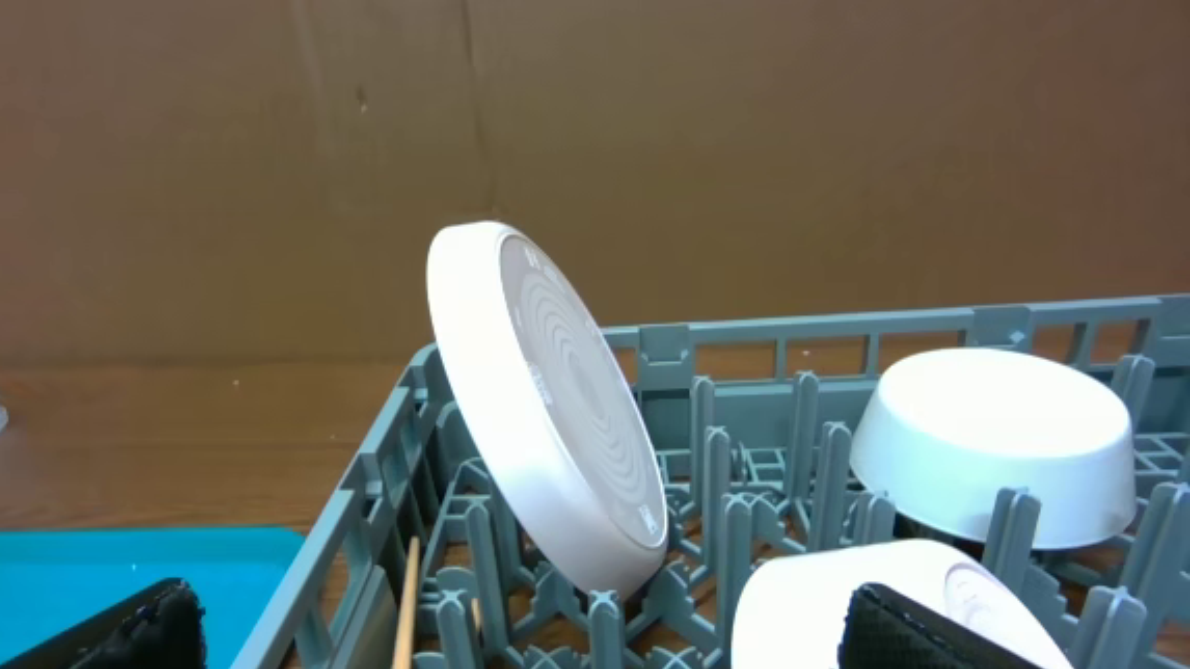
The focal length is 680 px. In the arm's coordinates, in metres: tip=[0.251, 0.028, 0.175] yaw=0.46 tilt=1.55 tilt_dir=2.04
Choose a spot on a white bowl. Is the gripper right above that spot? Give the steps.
White bowl: pixel (989, 422)
Going straight down, the gripper lands: below the image
Gap right in the image ~ 0.194 m
Gap up in the image ~ 0.185 m
Image right, in the arm's axes = (cos(yaw), sin(yaw)) = (cos(0.46), sin(0.46)) = (0.896, 0.444)
Image up, in the arm's axes = (-sin(yaw), cos(yaw)) = (-0.444, 0.896)
Move = gap right * image right + gap up * image up = 0.194 * (0.896, 0.444) + 0.185 * (-0.444, 0.896) = (0.092, 0.252) m
New position = tip + move = (0.251, 0.028) + (0.092, 0.252) = (0.343, 0.280) m
Distance to move = sqrt(0.092**2 + 0.252**2) = 0.268 m
Lined up (within 0.02 m)? 0.268 >= 0.02, so no
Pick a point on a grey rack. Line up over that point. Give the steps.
Grey rack: pixel (748, 437)
Going straight down, the gripper lands: below the image
Gap right in the image ~ 0.125 m
Gap up in the image ~ 0.294 m
Image right, in the arm's axes = (cos(yaw), sin(yaw)) = (cos(0.46), sin(0.46)) = (0.896, 0.444)
Image up, in the arm's axes = (-sin(yaw), cos(yaw)) = (-0.444, 0.896)
Move = gap right * image right + gap up * image up = 0.125 * (0.896, 0.444) + 0.294 * (-0.444, 0.896) = (-0.019, 0.319) m
New position = tip + move = (0.251, 0.028) + (-0.019, 0.319) = (0.232, 0.347) m
Distance to move = sqrt((-0.019)**2 + 0.319**2) = 0.320 m
Already lined up (within 0.02 m)? 0.320 >= 0.02, so no
